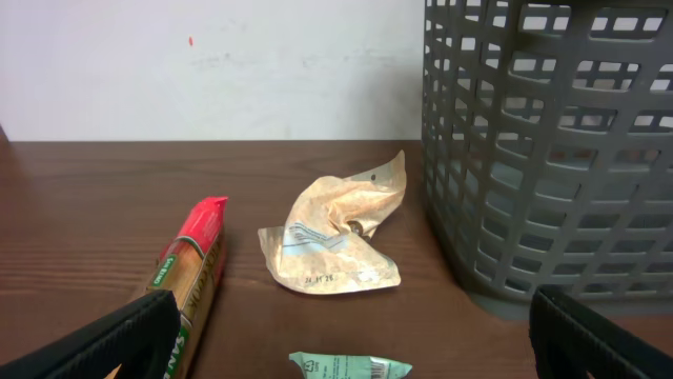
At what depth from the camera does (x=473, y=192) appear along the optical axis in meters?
0.270

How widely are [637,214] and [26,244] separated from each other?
55.8cm

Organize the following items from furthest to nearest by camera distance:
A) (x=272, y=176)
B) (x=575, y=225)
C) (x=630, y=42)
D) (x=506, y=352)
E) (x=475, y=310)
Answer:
(x=272, y=176)
(x=475, y=310)
(x=506, y=352)
(x=575, y=225)
(x=630, y=42)

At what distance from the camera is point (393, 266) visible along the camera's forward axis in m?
0.297

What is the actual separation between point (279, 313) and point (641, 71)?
0.290m

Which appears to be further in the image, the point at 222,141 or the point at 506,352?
the point at 222,141

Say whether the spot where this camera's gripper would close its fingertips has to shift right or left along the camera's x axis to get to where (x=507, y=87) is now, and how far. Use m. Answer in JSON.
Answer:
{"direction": "right", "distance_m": 0.097}

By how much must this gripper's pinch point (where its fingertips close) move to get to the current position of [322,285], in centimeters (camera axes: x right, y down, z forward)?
(-1.3, 4.9, 20.0)

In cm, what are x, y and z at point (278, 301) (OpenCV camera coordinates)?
(-5.5, 10.1, 31.1)

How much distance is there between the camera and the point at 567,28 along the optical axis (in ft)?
0.517

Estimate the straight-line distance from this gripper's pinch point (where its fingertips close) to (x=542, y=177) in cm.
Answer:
17.0

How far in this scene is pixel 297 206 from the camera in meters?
0.349

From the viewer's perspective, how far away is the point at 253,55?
554 millimetres

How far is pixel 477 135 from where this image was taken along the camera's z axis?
0.798 ft

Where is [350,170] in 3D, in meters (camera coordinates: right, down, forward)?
(0.019, -0.031, 0.531)

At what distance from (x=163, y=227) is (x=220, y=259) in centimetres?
13.3

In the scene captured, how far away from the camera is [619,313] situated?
289mm

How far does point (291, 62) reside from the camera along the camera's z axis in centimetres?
56.0

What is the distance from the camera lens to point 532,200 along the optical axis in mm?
213

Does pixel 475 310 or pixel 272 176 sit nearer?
pixel 475 310

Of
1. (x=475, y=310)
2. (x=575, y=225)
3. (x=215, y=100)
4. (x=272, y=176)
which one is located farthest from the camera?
(x=215, y=100)

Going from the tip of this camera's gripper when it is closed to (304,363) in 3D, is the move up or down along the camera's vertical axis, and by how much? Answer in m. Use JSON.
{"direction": "down", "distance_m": 0.081}

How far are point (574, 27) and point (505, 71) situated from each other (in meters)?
0.040

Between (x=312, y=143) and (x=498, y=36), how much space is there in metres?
0.448

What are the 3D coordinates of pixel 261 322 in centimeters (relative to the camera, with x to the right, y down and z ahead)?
(-6.6, 11.3, 29.2)

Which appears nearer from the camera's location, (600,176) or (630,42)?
(630,42)

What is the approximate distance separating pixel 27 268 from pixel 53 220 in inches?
3.51
